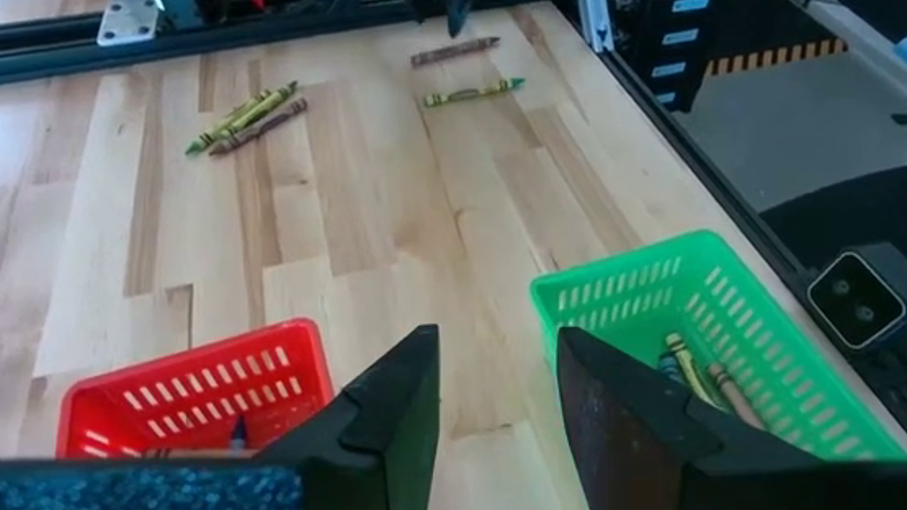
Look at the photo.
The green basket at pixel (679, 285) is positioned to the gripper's right.
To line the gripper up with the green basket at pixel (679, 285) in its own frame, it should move 12 cm right and 6 cm down.
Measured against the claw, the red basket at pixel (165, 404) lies left.
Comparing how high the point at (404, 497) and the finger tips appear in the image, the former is lower.
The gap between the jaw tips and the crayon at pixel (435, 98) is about 37 cm.
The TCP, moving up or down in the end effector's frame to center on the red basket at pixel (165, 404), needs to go 10 cm down.
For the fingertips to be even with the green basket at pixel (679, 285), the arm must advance 18 cm.
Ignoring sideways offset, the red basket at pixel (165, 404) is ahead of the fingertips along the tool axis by 12 cm.
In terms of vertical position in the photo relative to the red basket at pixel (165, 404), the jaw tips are further up.
